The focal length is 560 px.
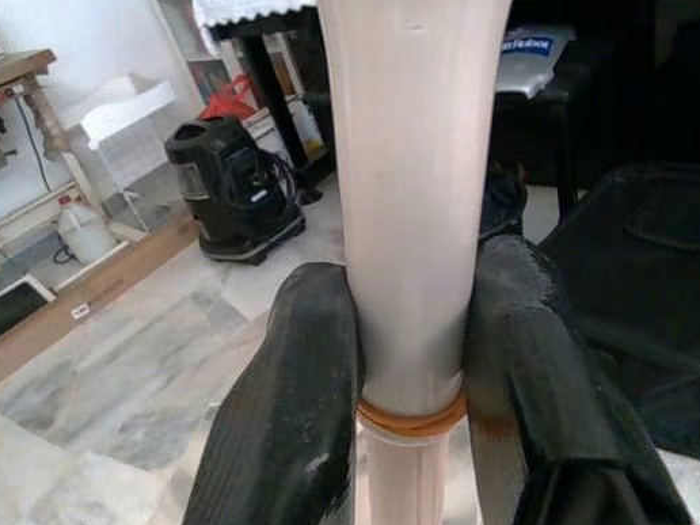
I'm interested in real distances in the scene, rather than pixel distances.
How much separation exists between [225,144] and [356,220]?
1.437 metres

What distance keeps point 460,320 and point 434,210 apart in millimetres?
22

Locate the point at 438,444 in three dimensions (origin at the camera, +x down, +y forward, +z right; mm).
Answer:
(37, 112, 18)

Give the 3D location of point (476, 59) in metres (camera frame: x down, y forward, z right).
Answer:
(-0.024, 0.065, 0.015)

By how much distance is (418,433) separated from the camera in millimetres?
98

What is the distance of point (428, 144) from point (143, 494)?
114.1 centimetres

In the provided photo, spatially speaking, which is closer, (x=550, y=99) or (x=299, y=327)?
(x=299, y=327)

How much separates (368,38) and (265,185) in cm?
147.1

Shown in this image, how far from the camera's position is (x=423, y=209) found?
7.3 centimetres

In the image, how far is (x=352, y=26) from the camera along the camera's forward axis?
0.064 m

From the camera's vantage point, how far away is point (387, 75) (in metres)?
0.065

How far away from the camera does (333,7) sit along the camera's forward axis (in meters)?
0.065

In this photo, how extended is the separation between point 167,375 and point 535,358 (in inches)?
52.27

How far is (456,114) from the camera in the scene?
0.068 meters

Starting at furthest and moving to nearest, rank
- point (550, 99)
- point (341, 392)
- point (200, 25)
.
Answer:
point (200, 25), point (550, 99), point (341, 392)

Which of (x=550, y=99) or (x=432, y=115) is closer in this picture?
(x=432, y=115)

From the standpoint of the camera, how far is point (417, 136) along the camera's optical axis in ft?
0.224

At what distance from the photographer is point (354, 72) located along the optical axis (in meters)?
0.067

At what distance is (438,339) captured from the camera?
88mm

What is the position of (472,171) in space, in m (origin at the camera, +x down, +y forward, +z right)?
(-0.012, 0.073, 0.016)

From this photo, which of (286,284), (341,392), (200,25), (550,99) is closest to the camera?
(341,392)

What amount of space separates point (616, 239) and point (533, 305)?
0.911 m

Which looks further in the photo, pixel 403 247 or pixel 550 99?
pixel 550 99
